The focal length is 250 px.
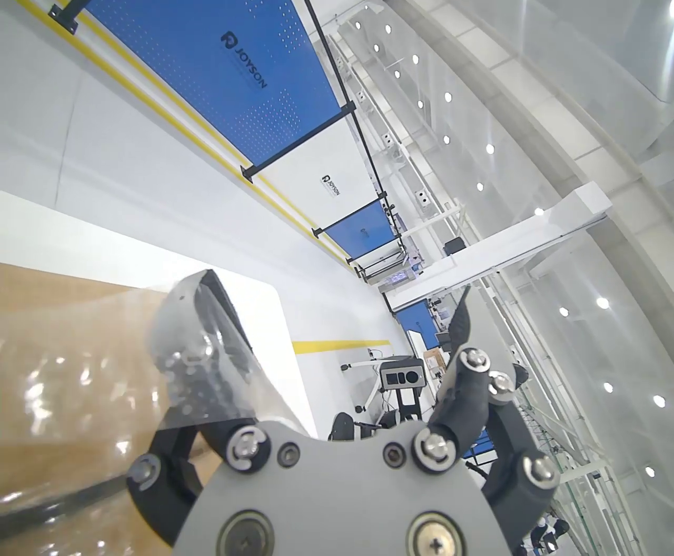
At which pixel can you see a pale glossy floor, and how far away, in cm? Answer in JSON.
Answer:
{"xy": [79, 131], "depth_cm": 98.9}

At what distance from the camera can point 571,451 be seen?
563.8cm

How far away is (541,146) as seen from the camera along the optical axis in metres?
5.247

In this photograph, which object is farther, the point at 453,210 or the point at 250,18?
the point at 453,210

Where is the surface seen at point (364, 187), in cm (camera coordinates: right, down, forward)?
(25.8, -107.3, 298.1)

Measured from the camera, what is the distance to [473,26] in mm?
5566

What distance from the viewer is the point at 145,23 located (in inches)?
48.66

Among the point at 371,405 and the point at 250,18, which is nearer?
the point at 250,18

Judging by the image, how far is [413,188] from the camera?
7.025 metres

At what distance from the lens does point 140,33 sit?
1.271 m

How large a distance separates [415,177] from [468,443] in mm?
7805

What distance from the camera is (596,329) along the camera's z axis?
5.485m

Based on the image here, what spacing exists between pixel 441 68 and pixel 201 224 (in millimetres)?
7693

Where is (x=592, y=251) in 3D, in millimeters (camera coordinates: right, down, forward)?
(5482, -572, 5200)

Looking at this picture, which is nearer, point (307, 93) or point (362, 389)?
point (307, 93)

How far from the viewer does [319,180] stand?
2.685m

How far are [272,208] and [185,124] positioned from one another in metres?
1.052

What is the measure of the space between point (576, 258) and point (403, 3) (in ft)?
26.170

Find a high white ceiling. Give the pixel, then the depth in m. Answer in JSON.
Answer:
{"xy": [580, 104], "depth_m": 4.535}
